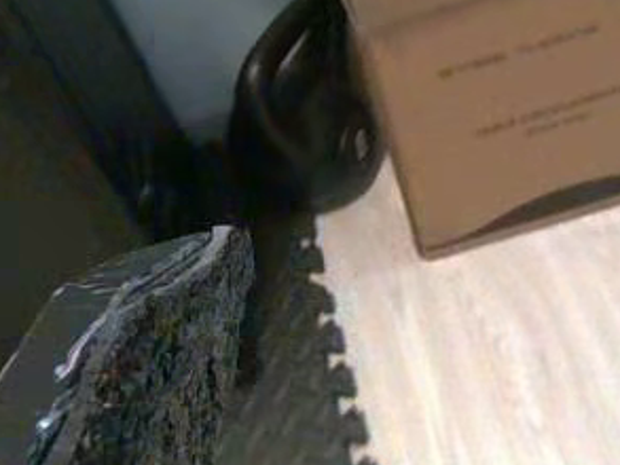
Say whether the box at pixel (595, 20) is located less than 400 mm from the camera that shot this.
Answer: Nope.
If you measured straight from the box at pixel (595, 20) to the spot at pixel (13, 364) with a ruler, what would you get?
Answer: 737 mm
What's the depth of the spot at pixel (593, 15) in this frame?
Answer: Its depth is about 727 mm.
